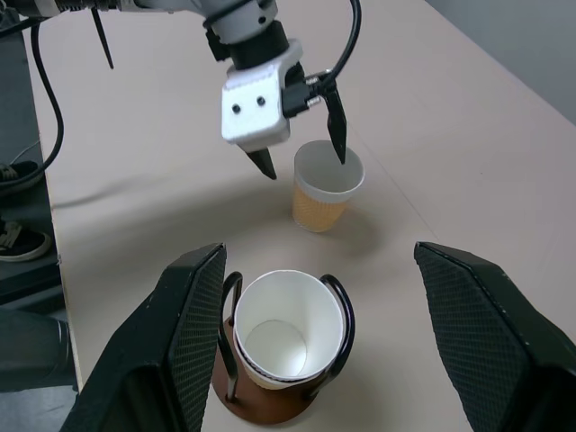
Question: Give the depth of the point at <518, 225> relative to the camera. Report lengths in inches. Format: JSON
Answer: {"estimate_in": 17.8}

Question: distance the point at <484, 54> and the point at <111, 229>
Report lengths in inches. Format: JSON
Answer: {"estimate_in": 29.8}

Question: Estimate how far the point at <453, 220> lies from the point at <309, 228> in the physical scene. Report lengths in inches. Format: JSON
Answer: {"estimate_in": 7.4}

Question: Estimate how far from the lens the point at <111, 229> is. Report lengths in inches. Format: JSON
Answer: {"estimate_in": 14.9}

